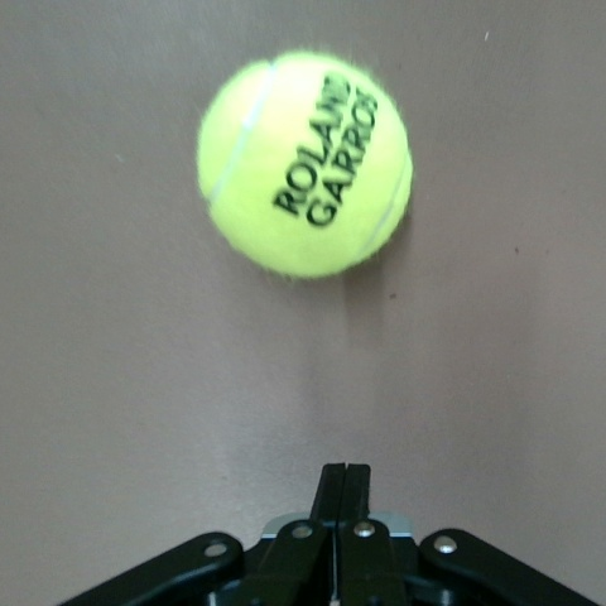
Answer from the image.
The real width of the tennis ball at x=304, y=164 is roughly 6.5 centimeters.
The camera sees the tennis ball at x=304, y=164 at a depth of 13.2 centimeters.
